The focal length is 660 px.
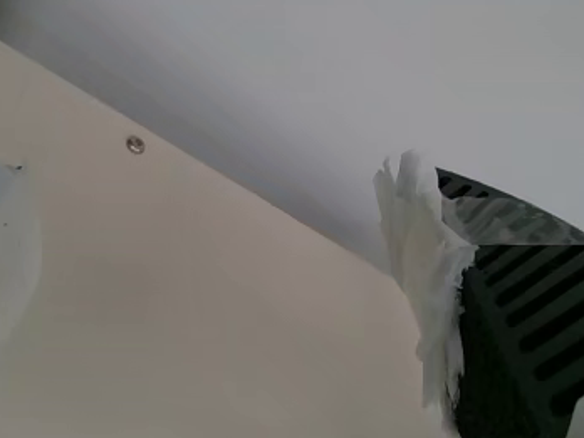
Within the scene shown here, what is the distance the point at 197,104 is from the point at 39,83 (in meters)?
0.126

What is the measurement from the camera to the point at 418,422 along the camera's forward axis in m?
0.508

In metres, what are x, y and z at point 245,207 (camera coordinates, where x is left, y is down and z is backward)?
(0.035, -0.009, -0.497)

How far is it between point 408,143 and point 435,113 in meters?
0.035

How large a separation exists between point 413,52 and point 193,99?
0.170 metres

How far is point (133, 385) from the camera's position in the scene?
1.212ft

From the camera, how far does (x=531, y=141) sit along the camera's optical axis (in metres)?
0.522

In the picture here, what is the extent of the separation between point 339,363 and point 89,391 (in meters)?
0.195

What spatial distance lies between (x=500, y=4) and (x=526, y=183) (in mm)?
173

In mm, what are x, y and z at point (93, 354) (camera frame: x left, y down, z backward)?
(111, 75, -362)

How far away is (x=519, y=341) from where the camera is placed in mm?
88

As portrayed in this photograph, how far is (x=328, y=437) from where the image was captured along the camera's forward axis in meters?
0.444

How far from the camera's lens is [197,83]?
0.493 metres

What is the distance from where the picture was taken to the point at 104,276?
389 mm

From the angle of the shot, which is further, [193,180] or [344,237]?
[344,237]

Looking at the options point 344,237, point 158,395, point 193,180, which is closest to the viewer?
point 158,395

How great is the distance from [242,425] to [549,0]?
13.27 inches

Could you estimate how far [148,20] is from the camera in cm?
45.6

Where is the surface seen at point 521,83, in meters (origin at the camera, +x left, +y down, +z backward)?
(-0.167, -0.100, -0.482)

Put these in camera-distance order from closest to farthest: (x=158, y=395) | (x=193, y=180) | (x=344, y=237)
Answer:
(x=158, y=395), (x=193, y=180), (x=344, y=237)

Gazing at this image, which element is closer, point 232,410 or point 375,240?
point 232,410

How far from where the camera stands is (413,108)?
0.503m

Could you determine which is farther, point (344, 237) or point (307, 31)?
point (344, 237)
